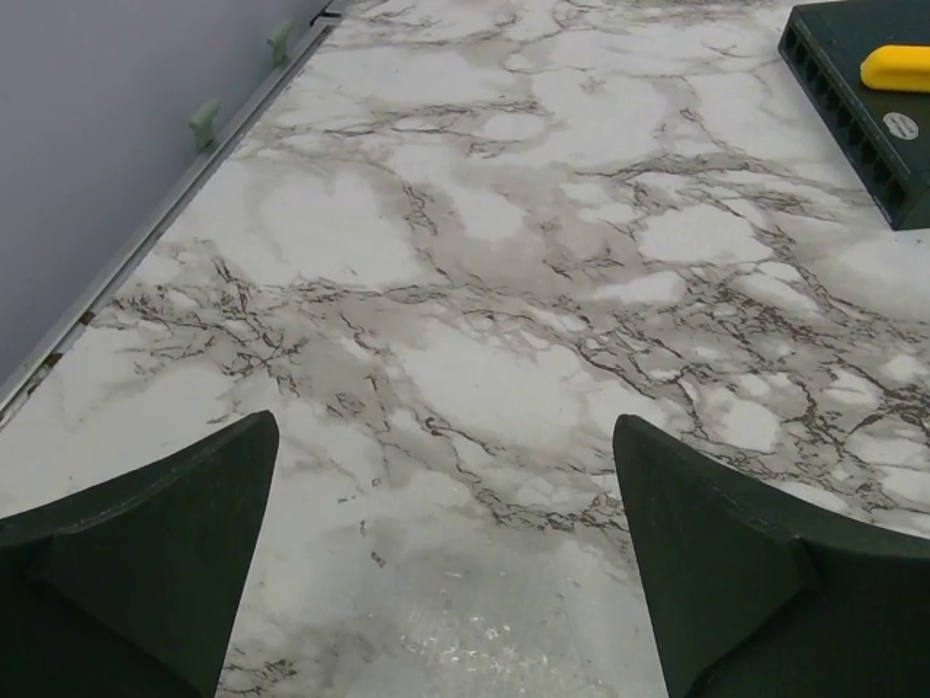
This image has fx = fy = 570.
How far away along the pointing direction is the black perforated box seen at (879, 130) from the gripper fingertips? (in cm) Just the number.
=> 16.8
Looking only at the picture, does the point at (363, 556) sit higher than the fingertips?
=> no
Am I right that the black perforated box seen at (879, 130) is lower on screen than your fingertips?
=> no
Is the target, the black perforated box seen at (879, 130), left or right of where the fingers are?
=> right
